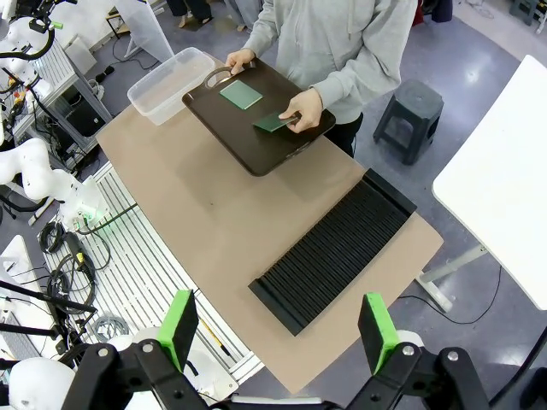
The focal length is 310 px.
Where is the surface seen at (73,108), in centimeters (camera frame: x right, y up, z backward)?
(-170.2, 90.1, -210.8)

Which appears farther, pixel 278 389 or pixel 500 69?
pixel 500 69

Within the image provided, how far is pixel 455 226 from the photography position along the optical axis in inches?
66.17

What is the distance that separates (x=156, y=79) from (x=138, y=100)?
111mm

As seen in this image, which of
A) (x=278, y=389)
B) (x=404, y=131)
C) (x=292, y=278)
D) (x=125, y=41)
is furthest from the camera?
(x=125, y=41)

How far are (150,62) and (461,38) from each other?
10.034 feet

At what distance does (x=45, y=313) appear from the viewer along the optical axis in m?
0.95

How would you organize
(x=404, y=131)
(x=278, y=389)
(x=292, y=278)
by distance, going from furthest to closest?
(x=404, y=131) → (x=278, y=389) → (x=292, y=278)

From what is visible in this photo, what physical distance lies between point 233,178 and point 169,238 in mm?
270

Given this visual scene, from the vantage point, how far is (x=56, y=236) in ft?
3.52

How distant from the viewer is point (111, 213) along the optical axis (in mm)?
1108

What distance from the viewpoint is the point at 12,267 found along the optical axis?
102.4cm

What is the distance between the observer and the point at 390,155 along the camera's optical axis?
6.210ft

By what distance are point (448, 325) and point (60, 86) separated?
9.173 feet

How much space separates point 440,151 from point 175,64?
173.6 centimetres

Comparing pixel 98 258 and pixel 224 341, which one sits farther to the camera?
pixel 98 258

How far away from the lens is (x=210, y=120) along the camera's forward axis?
33.61 inches

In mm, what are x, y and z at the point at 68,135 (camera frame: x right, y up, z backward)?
(-1614, 618, -1977)

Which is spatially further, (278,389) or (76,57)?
(76,57)

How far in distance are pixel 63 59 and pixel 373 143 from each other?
231.0 centimetres

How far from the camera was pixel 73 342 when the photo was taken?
0.91 meters

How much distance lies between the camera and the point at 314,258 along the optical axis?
80.4 centimetres

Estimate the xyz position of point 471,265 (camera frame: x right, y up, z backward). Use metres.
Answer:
(1.202, -0.314, -1.567)
